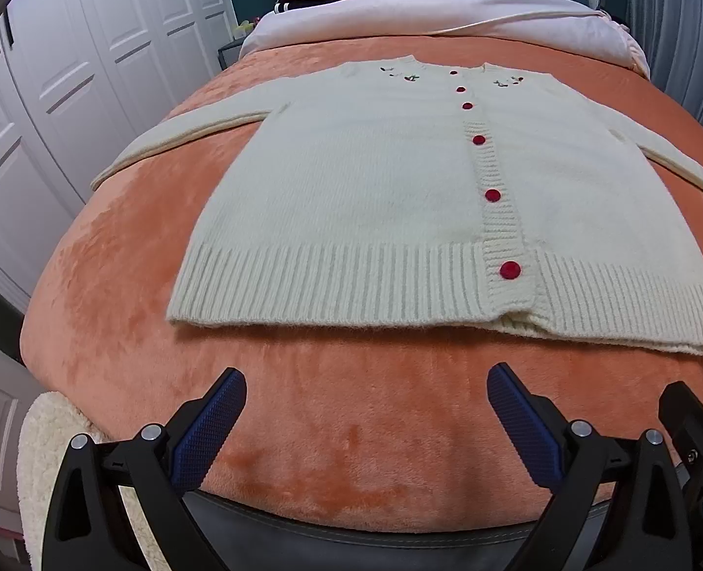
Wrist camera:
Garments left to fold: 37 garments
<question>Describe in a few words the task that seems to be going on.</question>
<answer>Folding a cardigan</answer>
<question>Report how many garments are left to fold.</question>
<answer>There are 37 garments left to fold.</answer>
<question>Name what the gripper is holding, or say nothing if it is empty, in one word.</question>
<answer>Nothing</answer>
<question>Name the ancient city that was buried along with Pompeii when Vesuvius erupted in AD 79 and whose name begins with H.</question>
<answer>Herculaneum</answer>
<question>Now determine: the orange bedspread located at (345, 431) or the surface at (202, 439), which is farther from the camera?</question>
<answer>orange bedspread located at (345, 431)</answer>
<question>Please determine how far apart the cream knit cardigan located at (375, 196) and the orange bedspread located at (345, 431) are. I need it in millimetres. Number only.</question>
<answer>165</answer>
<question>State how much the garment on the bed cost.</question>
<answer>The photo can't show what the garment cost, so I can't tell.</answer>
